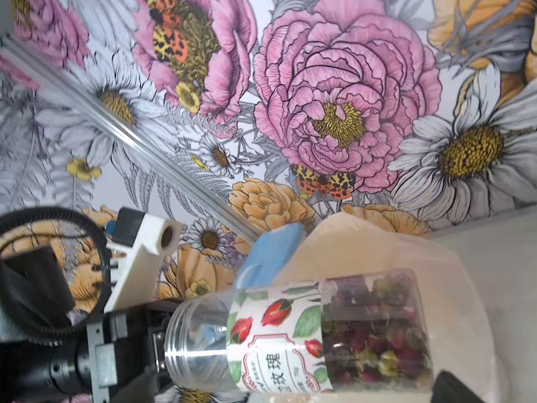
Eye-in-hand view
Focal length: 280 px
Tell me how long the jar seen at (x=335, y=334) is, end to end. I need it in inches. around 6.3 in
